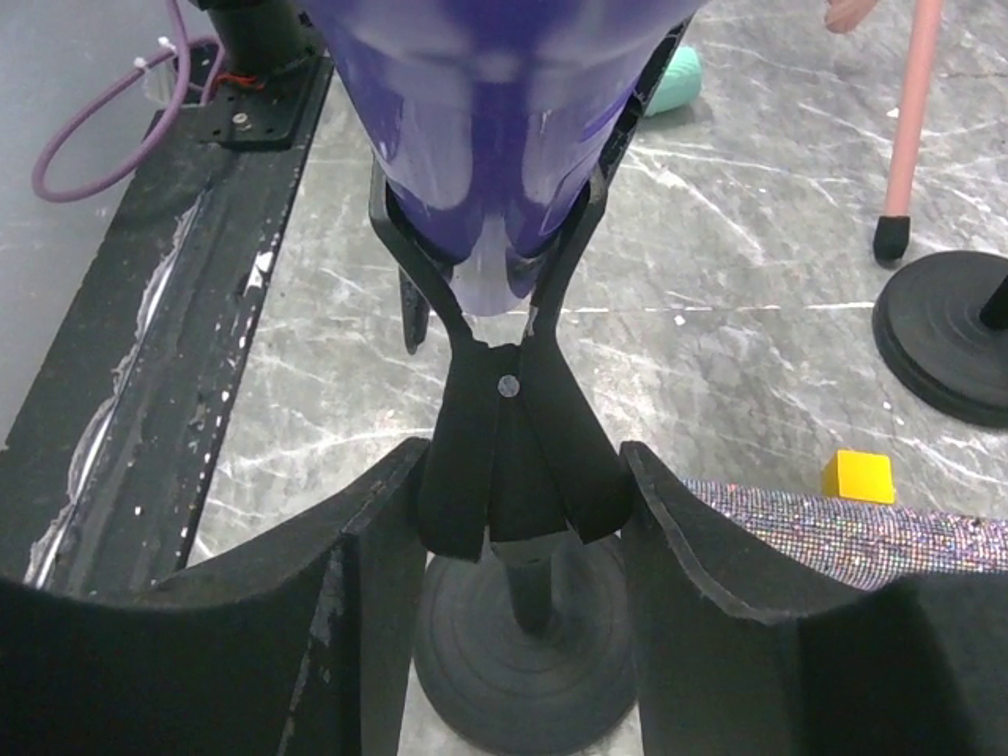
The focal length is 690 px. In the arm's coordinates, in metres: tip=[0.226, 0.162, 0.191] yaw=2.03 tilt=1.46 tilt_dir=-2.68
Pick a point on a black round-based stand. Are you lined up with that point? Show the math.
Black round-based stand: at (999, 377)
Going straight down, the gripper lands at: (524, 460)
Gap right in the picture ≈ 0.235 m
Gap up in the picture ≈ 0.129 m
Picture right, in the arm's axes = (cos(yaw), sin(yaw)) = (cos(2.03), sin(2.03)) = (-0.443, 0.896)
Picture up, in the arm's axes = (-sin(yaw), cos(yaw)) = (-0.896, -0.443)
Move = gap right × picture right + gap up × picture up = 0.235 × (-0.443, 0.896) + 0.129 × (-0.896, -0.443) = (-0.220, 0.153) m
New position = tip + move = (0.226, 0.162) + (-0.220, 0.153) = (0.006, 0.315) m
Length of the move = √((-0.220)² + 0.153²) = 0.268 m
Lined up (within 0.02 m)? 0.268 ≥ 0.02, so no
